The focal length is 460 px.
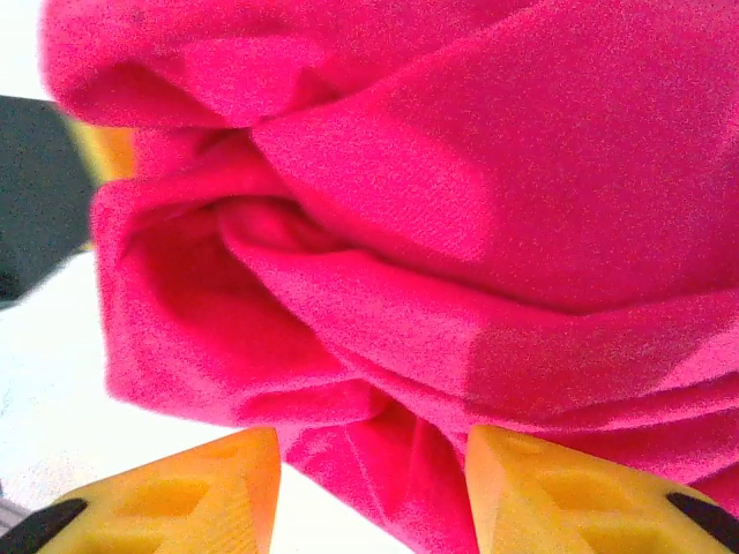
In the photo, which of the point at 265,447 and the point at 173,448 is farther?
the point at 173,448

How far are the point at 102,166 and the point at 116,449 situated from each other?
1.190 ft

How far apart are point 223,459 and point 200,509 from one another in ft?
0.045

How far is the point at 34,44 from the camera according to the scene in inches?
14.33

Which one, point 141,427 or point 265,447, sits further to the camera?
point 141,427

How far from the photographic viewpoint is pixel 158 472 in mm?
72

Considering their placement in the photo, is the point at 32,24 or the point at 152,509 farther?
the point at 32,24

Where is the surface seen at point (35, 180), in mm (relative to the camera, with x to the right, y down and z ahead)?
(-95, -28, 129)

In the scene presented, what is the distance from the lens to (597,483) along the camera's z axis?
0.226 ft

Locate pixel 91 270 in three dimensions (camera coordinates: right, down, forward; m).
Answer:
(-0.228, -0.007, 0.377)

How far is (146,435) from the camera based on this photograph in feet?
1.233

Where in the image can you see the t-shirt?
(461, 195)

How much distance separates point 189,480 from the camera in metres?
0.071

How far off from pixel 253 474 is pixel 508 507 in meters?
0.041

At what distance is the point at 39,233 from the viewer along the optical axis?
0.133 meters

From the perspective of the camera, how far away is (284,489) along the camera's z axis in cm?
29.5

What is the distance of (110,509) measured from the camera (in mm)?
62

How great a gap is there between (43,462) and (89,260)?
288 millimetres
